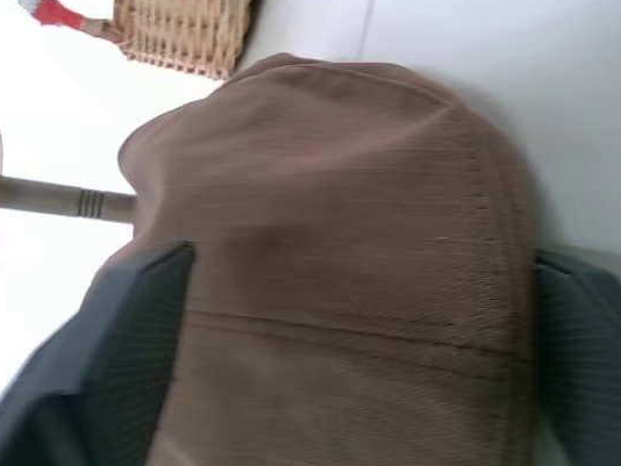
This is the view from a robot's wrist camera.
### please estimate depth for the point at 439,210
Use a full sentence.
From the viewpoint of this photo, the point at 439,210 is 9.3 centimetres away.

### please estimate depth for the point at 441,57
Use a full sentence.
From the viewpoint of this photo, the point at 441,57 is 13.7 centimetres away.

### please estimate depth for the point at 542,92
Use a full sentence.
From the viewpoint of this photo, the point at 542,92 is 9.9 centimetres away.

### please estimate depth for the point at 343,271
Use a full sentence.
From the viewpoint of this photo, the point at 343,271 is 10.0 centimetres away.

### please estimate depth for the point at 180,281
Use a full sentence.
From the viewpoint of this photo, the point at 180,281 is 9.5 centimetres away.

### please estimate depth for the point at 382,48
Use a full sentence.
From the viewpoint of this photo, the point at 382,48 is 17.1 centimetres away.

